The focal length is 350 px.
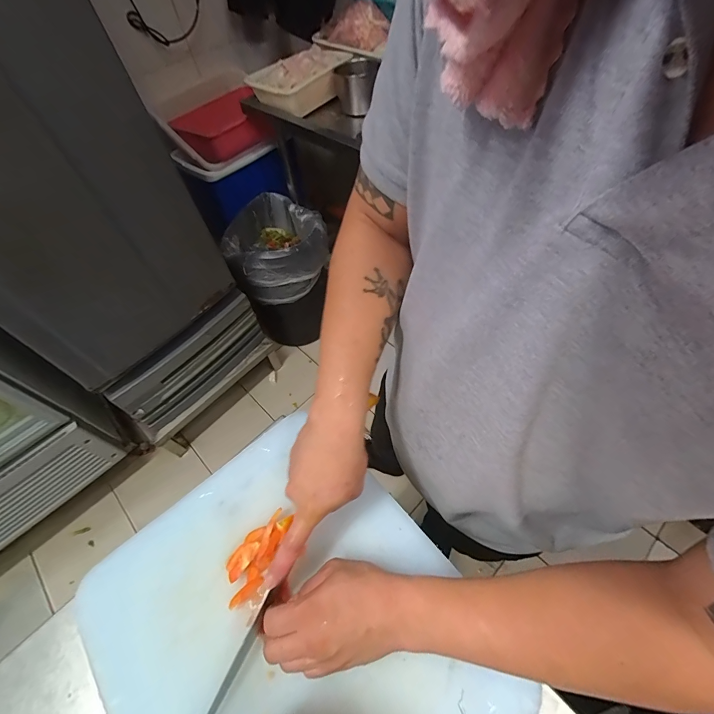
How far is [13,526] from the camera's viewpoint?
1.049 m

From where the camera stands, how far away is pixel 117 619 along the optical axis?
14.63 inches

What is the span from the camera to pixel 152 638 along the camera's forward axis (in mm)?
367

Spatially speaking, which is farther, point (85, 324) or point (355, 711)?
point (85, 324)

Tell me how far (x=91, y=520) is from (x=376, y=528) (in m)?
1.351

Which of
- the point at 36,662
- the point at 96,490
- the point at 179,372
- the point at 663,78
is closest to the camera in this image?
the point at 663,78

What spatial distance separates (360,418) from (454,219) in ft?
0.650

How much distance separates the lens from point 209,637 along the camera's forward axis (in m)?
0.369

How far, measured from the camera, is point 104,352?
94.8cm

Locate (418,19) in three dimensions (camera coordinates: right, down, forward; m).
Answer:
(0.037, -0.203, 0.212)

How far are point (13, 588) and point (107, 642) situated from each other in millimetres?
1217

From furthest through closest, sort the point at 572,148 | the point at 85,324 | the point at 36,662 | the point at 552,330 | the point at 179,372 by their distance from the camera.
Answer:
the point at 179,372, the point at 85,324, the point at 36,662, the point at 552,330, the point at 572,148

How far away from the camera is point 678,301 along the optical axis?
0.155 meters

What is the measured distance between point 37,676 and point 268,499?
0.295 m

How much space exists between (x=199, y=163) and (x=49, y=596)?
5.002 ft

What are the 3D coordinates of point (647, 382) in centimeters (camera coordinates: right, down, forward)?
(14.7, 1.3, 17.9)

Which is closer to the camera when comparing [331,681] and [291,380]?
[331,681]

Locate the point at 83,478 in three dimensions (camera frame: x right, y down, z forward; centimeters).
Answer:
(-89.8, 39.8, 115.8)

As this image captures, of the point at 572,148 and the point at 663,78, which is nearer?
the point at 663,78

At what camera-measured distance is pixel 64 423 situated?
102.3 centimetres

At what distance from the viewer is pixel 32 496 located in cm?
105.1

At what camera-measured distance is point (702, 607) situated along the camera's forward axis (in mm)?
208

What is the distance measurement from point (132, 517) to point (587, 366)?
148.2 centimetres
